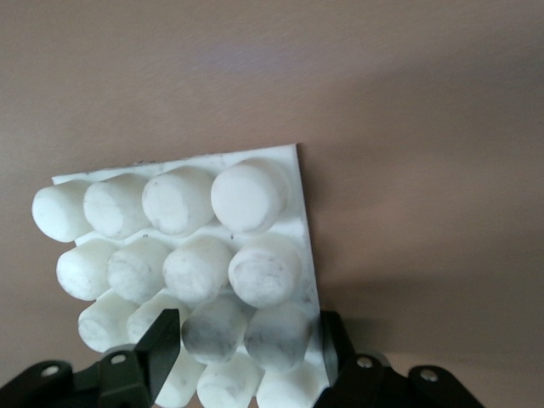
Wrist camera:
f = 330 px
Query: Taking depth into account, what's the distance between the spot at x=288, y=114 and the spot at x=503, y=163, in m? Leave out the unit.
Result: 0.075
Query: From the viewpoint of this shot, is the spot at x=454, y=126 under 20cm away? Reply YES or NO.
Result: YES.
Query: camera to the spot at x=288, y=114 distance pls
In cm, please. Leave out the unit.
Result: 12.4
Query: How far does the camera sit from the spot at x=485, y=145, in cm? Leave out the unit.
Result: 10.8
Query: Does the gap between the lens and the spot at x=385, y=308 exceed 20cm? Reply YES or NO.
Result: NO.
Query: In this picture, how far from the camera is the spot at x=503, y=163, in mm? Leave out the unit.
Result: 108
